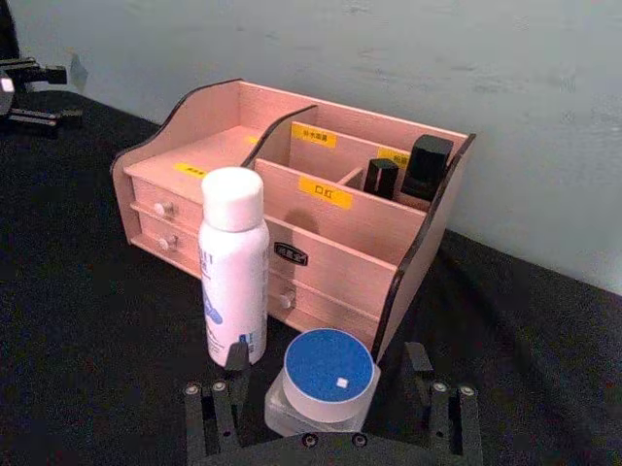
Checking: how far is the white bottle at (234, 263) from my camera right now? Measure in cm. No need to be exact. 23
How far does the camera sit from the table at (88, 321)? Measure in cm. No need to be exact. 31
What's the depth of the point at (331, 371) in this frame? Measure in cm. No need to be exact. 22
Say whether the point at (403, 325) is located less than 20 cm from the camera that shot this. No.
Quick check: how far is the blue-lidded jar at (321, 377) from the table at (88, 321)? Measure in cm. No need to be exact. 21
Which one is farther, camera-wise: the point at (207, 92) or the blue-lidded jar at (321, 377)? point at (207, 92)
